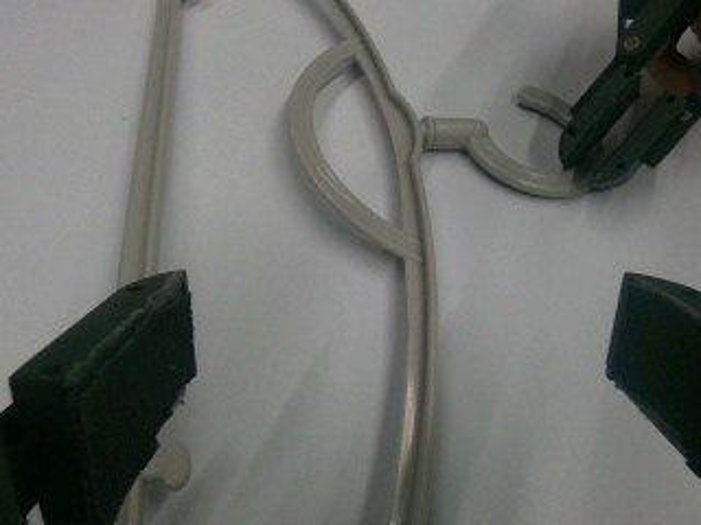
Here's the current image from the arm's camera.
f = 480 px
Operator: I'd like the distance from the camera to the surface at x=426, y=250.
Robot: 0.170 m
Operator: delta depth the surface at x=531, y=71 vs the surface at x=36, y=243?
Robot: 0.078 m
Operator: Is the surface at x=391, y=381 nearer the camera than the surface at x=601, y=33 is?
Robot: Yes
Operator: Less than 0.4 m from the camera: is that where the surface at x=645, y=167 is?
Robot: Yes
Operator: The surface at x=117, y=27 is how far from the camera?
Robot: 0.235 m
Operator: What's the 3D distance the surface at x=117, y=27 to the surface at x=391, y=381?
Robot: 0.218 m
